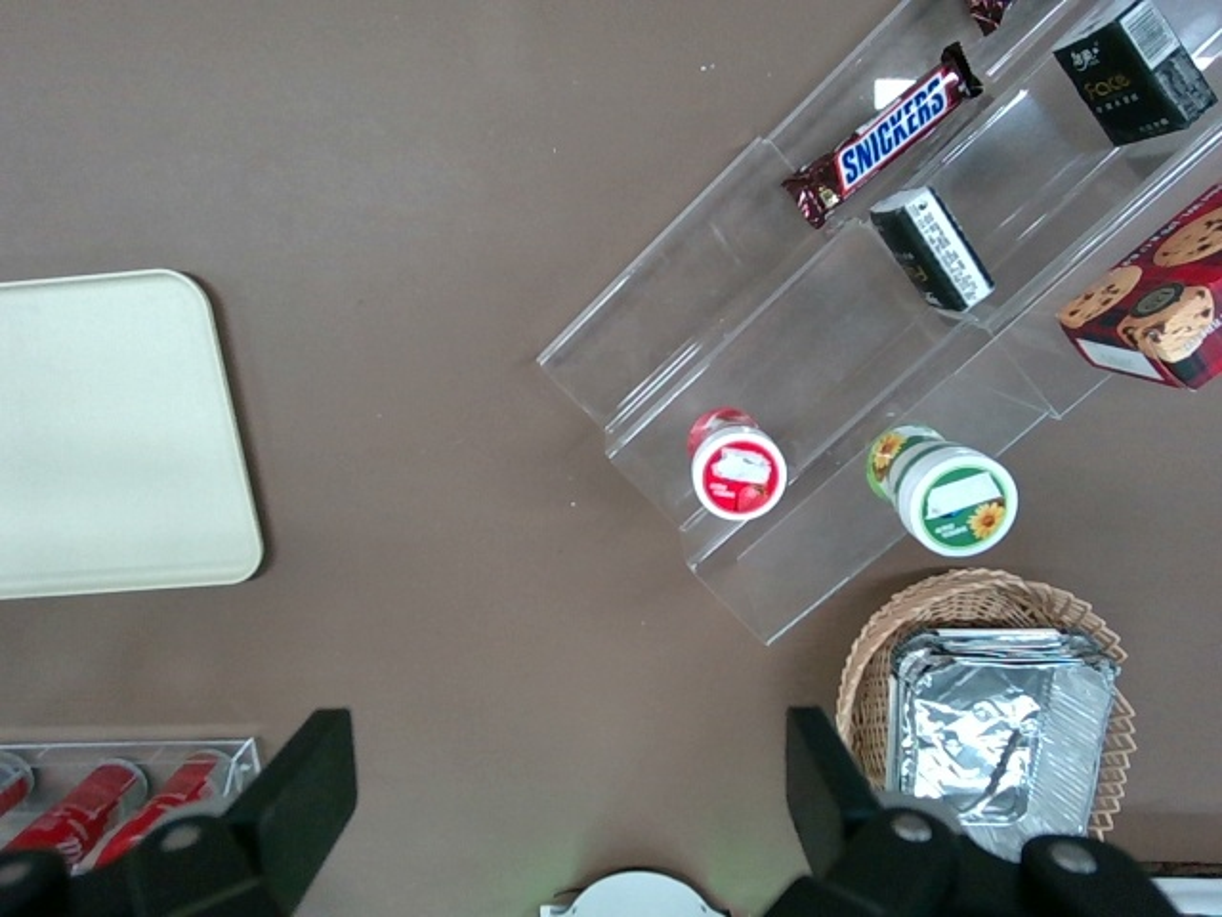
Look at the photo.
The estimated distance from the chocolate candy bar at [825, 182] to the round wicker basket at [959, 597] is 343 mm.
